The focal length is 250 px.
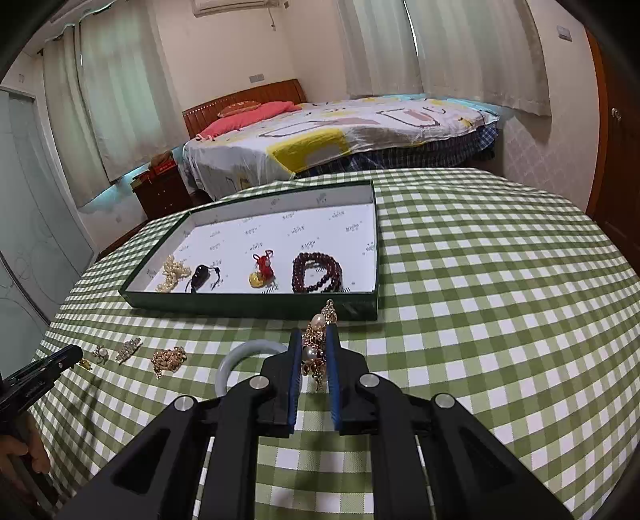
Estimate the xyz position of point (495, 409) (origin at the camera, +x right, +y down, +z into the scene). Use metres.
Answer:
(0.122, 0.090, 0.110)

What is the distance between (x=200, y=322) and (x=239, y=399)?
0.636 feet

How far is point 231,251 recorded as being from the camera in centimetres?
32.0

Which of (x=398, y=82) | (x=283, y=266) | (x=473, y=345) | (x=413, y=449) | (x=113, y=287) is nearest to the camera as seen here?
(x=413, y=449)

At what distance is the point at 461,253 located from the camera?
22.6 centimetres

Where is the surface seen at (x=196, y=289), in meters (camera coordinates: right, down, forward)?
(-0.140, 0.018, 0.273)

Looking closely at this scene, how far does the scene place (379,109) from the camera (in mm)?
922

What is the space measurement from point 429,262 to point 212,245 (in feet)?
0.97

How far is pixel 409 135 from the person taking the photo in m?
0.68

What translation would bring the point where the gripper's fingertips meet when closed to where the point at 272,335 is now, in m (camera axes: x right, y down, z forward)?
(-0.035, 0.015, 0.075)

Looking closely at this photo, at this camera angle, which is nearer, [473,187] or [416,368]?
[416,368]

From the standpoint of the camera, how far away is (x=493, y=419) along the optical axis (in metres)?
0.11

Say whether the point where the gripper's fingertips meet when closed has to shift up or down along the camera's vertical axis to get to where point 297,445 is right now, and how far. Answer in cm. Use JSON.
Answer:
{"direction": "down", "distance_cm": 7.4}

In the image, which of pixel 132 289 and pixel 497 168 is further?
pixel 497 168

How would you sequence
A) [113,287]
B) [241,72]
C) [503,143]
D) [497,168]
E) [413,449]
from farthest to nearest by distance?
1. [241,72]
2. [497,168]
3. [503,143]
4. [113,287]
5. [413,449]

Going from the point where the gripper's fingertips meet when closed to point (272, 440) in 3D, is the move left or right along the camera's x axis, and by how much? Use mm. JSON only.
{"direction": "left", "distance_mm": 28}

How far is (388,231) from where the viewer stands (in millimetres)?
281

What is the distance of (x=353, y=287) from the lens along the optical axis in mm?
223

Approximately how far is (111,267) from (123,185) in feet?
7.00

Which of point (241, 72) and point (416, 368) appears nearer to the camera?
point (416, 368)

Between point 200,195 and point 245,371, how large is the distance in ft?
7.65

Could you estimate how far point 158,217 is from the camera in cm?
187.2

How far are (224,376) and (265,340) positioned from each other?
0.05m

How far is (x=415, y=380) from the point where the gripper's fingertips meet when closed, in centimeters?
8.0

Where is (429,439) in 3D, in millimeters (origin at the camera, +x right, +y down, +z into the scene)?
(35, 50, 55)

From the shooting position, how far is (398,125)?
0.69 m

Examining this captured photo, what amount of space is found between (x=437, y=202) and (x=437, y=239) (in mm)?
94
